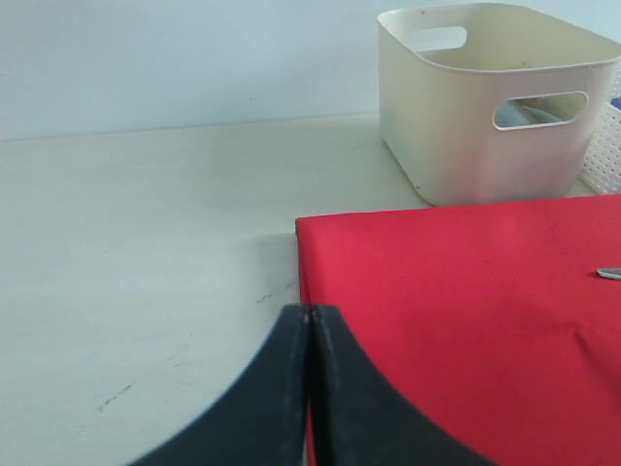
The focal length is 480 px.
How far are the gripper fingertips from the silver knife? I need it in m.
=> 0.348
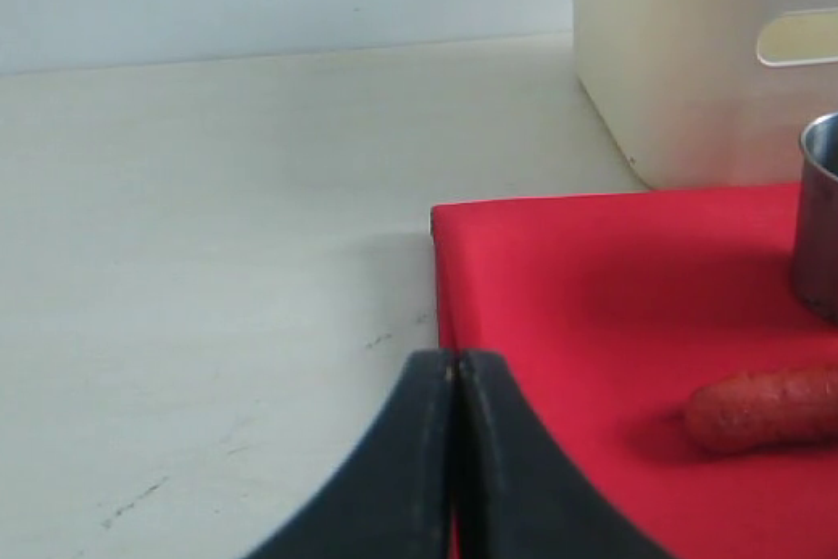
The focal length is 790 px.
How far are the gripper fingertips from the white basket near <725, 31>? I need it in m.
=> 0.353
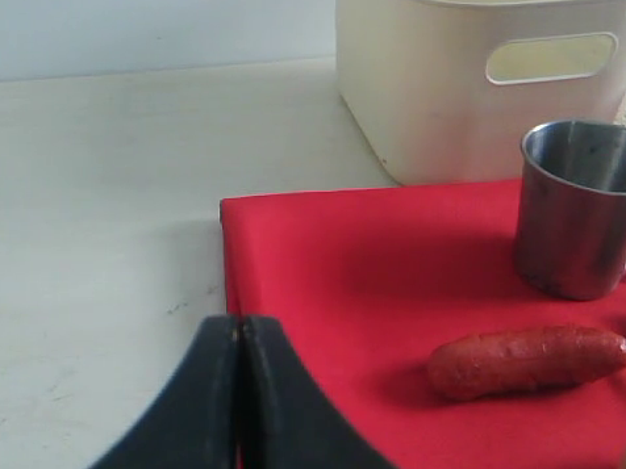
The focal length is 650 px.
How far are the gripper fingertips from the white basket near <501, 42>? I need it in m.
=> 0.359
